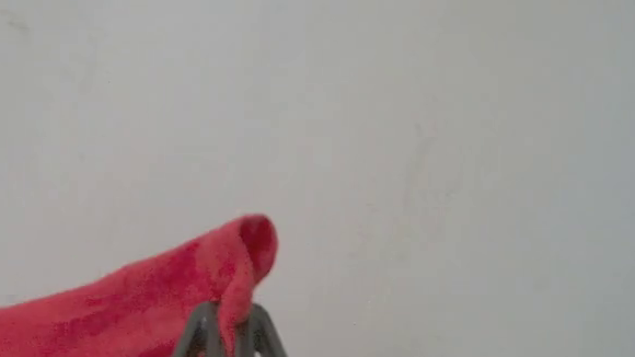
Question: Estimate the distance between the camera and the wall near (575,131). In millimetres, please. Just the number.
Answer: 431

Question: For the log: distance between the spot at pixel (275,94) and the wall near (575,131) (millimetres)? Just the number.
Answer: 220

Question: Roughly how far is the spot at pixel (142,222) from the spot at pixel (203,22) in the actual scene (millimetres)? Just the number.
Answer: 159

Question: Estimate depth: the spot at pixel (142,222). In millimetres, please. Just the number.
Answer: 415

